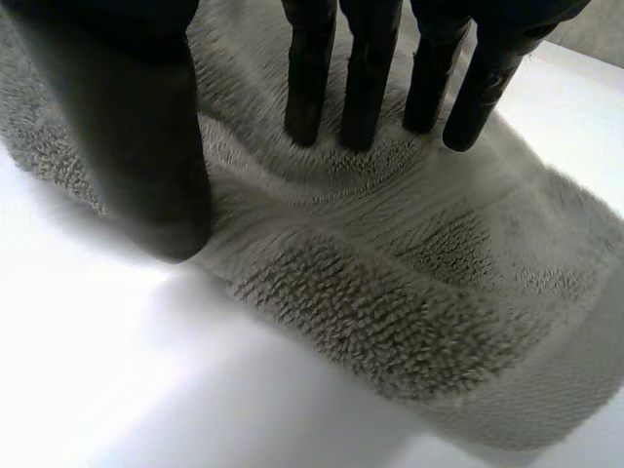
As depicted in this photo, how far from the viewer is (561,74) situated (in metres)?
0.50

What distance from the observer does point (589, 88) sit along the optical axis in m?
0.48

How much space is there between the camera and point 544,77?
49.4cm
